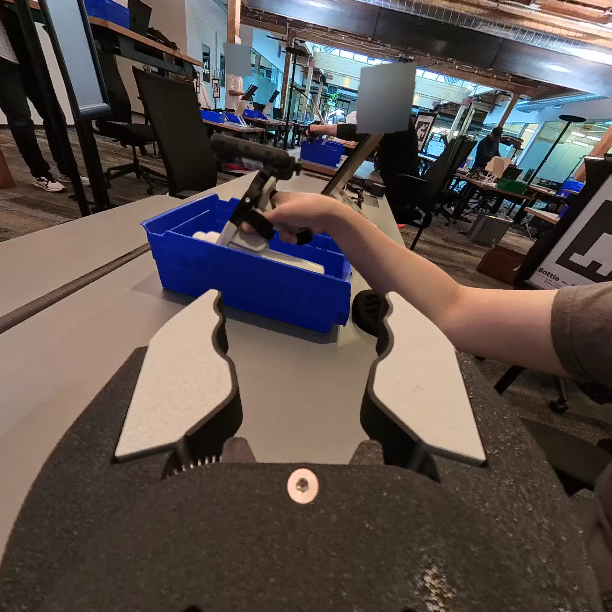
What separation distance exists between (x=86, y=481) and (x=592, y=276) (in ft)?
2.847

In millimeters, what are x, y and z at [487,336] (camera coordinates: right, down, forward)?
(239, 40, 339)

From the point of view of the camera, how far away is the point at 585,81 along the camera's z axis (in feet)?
14.012

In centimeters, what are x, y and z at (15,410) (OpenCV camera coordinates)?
(-25.1, 9.0, 22.2)

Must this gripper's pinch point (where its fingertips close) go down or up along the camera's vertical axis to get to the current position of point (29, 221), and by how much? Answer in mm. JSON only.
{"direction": "up", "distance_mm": 586}

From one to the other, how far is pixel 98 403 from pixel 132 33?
258.1 cm

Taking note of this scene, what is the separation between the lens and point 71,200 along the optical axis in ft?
7.240

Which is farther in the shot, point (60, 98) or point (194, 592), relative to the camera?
point (60, 98)

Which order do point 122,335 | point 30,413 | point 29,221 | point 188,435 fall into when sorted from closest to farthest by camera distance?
point 188,435 < point 30,413 < point 122,335 < point 29,221

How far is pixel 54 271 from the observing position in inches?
14.72

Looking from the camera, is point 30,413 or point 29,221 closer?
point 30,413

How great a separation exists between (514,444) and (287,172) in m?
0.399

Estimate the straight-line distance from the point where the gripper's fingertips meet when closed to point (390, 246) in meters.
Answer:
0.263

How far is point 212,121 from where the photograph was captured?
11.962 ft

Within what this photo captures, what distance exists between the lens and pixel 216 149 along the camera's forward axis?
14.30 inches

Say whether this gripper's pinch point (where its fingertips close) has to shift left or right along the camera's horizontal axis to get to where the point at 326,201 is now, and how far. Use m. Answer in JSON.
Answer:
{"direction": "right", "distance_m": 0.029}

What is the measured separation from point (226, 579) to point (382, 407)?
0.153 feet

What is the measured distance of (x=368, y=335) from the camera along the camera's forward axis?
0.414 metres

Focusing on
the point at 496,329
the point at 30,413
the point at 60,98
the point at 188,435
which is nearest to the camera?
the point at 188,435

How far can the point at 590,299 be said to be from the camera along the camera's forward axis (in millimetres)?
281

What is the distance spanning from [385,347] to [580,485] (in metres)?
0.638

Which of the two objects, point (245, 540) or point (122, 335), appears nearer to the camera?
point (245, 540)

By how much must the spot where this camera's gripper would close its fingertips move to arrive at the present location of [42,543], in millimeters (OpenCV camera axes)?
(-45, 49, -100)

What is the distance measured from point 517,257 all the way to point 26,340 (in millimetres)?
3468

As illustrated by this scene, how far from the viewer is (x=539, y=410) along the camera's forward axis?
1353 millimetres

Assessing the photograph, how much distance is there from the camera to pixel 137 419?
65 millimetres

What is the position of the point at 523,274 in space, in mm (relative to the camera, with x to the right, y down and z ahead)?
(595, -86, 703)
